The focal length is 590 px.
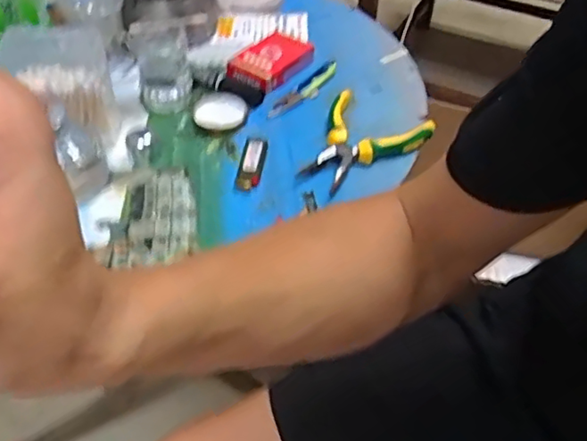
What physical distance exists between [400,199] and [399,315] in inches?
2.76

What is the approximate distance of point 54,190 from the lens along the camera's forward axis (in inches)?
6.39

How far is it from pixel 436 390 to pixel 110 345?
0.412 m

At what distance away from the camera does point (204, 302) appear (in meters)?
0.238

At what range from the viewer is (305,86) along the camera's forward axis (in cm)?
64.6

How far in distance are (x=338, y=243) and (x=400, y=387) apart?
0.277 metres

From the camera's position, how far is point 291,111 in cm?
61.7

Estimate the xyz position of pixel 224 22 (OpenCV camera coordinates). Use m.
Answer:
(-0.084, -0.240, 0.722)

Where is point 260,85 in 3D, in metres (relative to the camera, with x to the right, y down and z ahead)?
(-0.036, -0.144, 0.634)

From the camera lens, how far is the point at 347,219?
0.344 meters

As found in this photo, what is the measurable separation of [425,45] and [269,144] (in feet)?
4.344

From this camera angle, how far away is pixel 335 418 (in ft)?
1.785

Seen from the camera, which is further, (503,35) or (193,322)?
(503,35)

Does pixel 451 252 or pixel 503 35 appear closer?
pixel 451 252

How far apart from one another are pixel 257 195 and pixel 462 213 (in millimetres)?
223

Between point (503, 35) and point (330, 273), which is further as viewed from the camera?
point (503, 35)

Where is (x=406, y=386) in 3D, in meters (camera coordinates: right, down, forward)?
(0.104, 0.152, 0.548)

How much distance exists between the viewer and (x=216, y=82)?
0.629 m

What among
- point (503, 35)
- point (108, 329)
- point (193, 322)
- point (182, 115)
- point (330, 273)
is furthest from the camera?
point (503, 35)

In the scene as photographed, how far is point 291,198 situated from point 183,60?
213mm

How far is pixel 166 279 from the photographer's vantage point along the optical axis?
0.230 m

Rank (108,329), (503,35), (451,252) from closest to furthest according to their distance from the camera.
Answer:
(108,329)
(451,252)
(503,35)

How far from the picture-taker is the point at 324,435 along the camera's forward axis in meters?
0.537
